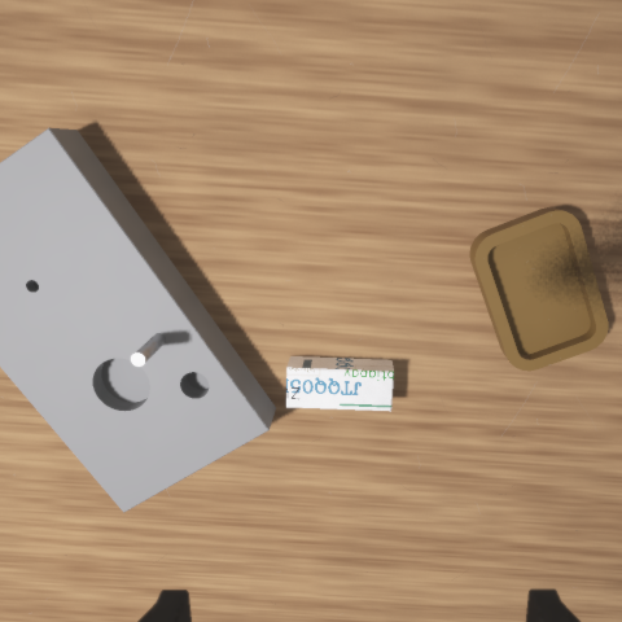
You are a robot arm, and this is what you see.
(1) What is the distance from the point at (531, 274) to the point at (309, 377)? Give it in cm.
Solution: 13.6
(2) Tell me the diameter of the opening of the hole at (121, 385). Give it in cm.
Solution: 3.1
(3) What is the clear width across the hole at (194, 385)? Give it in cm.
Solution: 1.6
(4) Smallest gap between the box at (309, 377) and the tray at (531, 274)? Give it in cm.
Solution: 6.2
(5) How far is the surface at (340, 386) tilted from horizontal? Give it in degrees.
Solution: 0
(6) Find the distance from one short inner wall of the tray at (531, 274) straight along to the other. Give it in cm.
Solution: 6.9
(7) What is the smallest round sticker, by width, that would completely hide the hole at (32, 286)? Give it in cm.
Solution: 0.7
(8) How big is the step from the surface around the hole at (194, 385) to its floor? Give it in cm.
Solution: 1.2
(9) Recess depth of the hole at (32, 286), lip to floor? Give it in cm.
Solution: 0.7
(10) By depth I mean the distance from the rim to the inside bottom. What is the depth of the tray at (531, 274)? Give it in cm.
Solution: 0.8
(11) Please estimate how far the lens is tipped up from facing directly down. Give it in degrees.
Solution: 17
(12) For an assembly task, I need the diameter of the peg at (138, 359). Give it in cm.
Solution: 0.7
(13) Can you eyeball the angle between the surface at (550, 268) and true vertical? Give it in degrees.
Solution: 90
